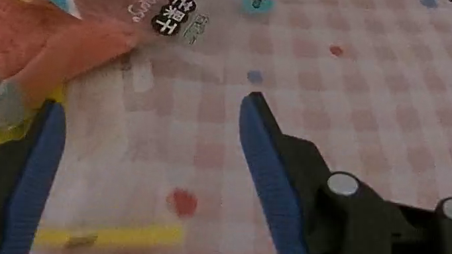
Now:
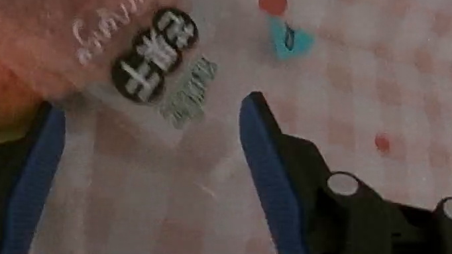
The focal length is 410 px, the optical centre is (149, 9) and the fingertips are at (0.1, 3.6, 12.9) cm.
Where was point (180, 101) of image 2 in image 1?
[190, 33]
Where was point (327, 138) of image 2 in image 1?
[295, 56]
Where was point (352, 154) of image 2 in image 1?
[316, 61]
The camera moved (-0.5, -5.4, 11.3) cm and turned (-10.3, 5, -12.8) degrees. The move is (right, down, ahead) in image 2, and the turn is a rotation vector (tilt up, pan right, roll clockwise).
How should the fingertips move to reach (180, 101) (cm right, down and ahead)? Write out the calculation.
Same point in image 1: (190, 33)
Lens distortion: small
With the camera's turn undone = (190, 33) rotated by (10.3, -5, 12.8) degrees = (156, -36)
Parallax in y = -36 - 101 = -137 px
Pixels from centre = -36 - 9 = -45 px
Depth = (focal length × move down - pixels from centre × move ahead) / parallax = (410 × (-5.4) - (-45) × 11.3) / (-137) = (-2214 - (-508.5)) / (-137) = -1705.5 / (-137) = 12.4 cm
Right of the camera = (x - centre x) × depth / focal length = (180 - 149) × 12.4 / 410 = 0.9 cm
Down from the camera = (y - centre y) × depth / focal length = (101 - 9) × 12.4 / 410 = 2.8 cm
From the fingertips = (right, down, depth) - fingertips = (0.9, 2.8, 12.4) - (0.1, 3.6, 12.9) = (0.8, -0.8, -0.5) cm
Between the fingers? yes
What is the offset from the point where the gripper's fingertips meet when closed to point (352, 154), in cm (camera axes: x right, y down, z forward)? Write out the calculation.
Same point in image 1: (316, 61)
Lens distortion: too large to triangulate
Estimated depth ≈ 14.9 cm
Right of the camera ≈ 8.5 cm
Down from the camera ≈ 6.1 cm
From the fingertips = (right, down, depth) - fingertips = (8.5, 6.1, 14.9) - (0.1, 3.6, 12.9) = (8.4, 2.5, 2.0) cm
Between the fingers? no
